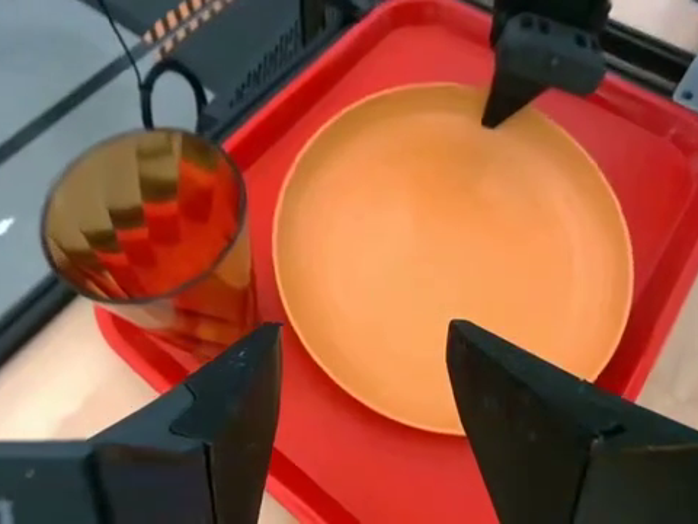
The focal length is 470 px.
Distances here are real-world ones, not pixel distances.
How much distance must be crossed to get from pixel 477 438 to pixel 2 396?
0.35 m

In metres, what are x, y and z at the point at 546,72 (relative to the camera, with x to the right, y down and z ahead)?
(0.105, -0.102, 0.257)

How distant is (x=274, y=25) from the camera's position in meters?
1.60

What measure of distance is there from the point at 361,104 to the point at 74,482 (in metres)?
0.36

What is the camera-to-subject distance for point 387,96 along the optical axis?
14.39 inches

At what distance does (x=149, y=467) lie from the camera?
0.04 meters

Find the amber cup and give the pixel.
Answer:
(151,224)

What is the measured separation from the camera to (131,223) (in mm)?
245

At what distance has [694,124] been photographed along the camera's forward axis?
411mm

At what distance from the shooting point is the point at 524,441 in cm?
7.5

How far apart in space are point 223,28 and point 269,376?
1766 mm

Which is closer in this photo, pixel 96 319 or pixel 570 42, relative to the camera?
pixel 570 42

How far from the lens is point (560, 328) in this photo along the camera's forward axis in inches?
13.14

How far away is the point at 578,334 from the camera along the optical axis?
0.33 meters

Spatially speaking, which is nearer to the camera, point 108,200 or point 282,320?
point 108,200

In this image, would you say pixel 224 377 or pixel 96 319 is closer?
pixel 224 377

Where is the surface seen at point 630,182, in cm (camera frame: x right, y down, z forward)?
(23.6, -6.7, 40.7)

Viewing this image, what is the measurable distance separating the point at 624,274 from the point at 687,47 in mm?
293
